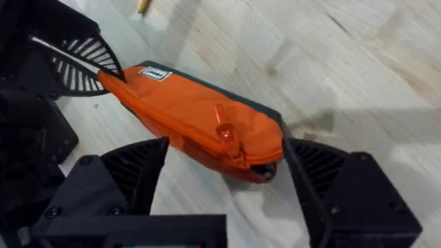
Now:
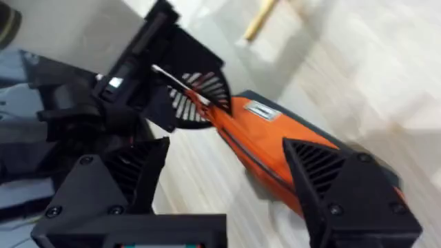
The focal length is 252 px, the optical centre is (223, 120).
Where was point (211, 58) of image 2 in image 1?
[83, 21]
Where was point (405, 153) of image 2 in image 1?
[280, 92]
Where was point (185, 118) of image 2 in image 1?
[73, 87]
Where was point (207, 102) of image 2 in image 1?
[96, 69]
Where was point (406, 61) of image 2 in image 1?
[270, 12]
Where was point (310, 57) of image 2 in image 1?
[196, 21]
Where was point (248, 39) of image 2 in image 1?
[141, 12]
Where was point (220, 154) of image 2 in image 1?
[133, 129]
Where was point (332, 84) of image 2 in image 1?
[217, 43]
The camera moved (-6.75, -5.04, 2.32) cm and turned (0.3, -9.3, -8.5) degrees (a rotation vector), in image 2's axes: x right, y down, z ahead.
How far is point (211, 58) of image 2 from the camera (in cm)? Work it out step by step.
In image 1: (83, 21)
Lens distortion: small
With the camera's turn undone = (83, 21) rotated by (-0.3, 9.3, 8.5) degrees = (147, 14)
Parallax in x = 147 - 211 = -64 px
Pixels from centre = 147 - 223 = -76 px
Depth = (focal length · move right - pixels from centre · move ahead) / parallax = (252 · (-6.75) - (-76) · 2.32) / (-64) = (-1701 - (-176.32)) / (-64) = -1524.68 / (-64) = 23.8 cm
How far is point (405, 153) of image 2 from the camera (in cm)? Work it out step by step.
In image 1: (280, 92)
Lens distortion: small
With the camera's turn undone = (280, 92) rotated by (-0.3, 9.3, 8.5) degrees = (329, 104)
Parallax in x = 329 - 405 = -76 px
Pixels from centre = 329 - 223 = 106 px
Depth = (focal length · move right - pixels from centre · move ahead) / parallax = (252 · (-6.75) - 106 · 2.32) / (-76) = (-1701 - 245.92) / (-76) = -1946.92 / (-76) = 25.6 cm
